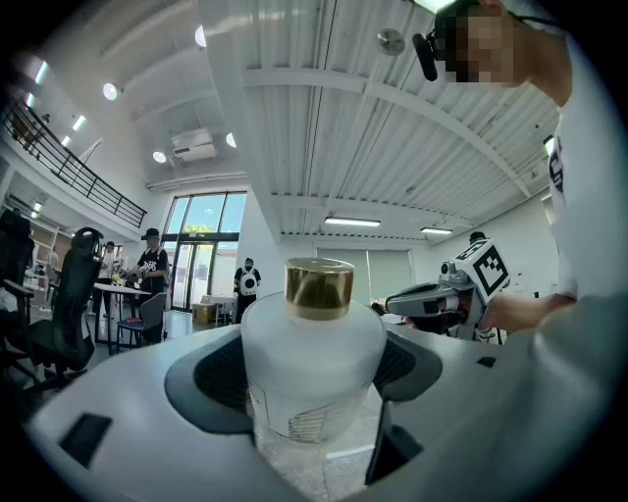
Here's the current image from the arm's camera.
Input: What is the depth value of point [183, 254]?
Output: Roughly 4.18m.
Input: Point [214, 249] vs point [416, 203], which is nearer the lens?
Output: Point [416, 203] is closer to the camera.
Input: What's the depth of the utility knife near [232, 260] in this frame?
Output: I can't find the utility knife in this picture.
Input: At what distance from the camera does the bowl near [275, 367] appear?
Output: No bowl in view, so I can't say.
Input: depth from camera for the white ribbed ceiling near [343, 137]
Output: About 1.44m.
